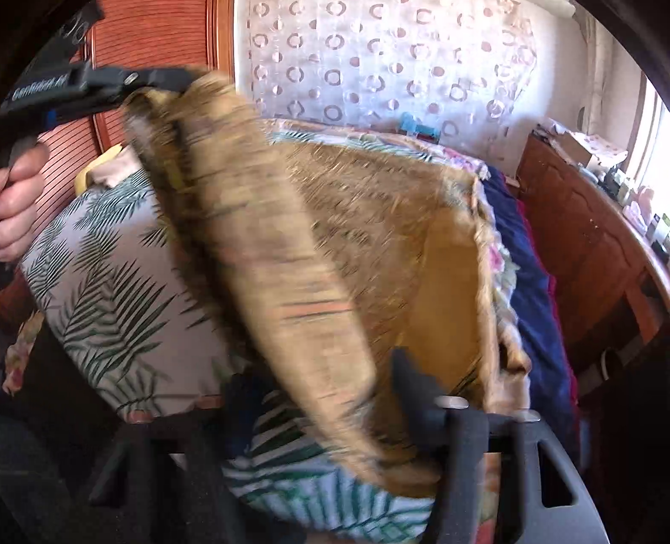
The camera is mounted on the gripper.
Can you see whether pixel (379, 225) or pixel (476, 98) is farther from the camera? Answer in a sentence.
Pixel (476, 98) is farther.
Say whether pixel (211, 468) sits closer to the lens than pixel (255, 498) does.
yes
Which is nearer to us in this shot, pixel (531, 338) or pixel (408, 418)? Tell me briefly.
Closer: pixel (408, 418)
Let me know the depth of pixel (326, 74). Answer in a sentence.
Its depth is about 62.1 in.
